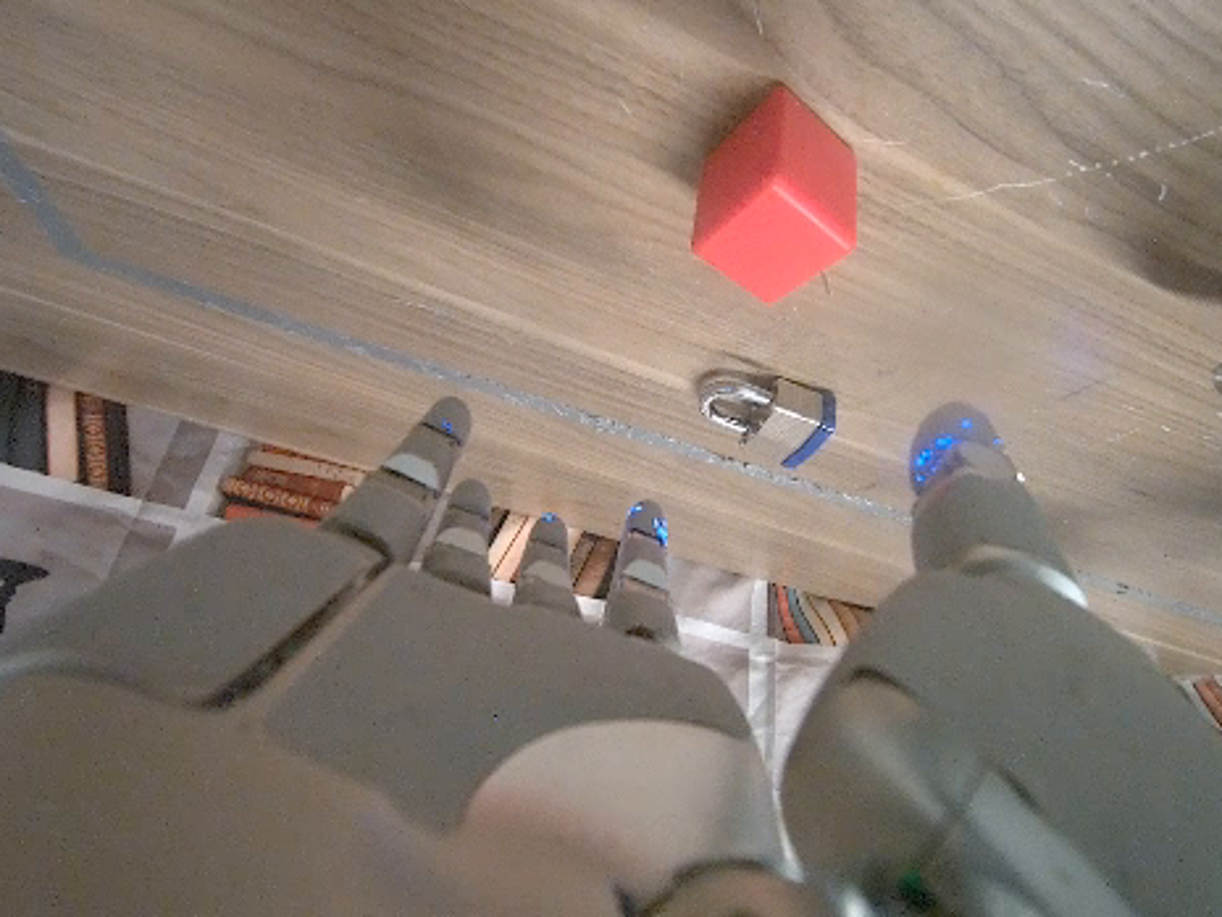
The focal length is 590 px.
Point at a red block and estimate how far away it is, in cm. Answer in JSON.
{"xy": [779, 177], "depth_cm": 17.5}
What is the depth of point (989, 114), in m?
0.190
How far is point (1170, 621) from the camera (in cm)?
60.5
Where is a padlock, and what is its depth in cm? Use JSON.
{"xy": [787, 413], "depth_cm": 32.9}
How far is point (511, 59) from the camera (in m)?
0.199
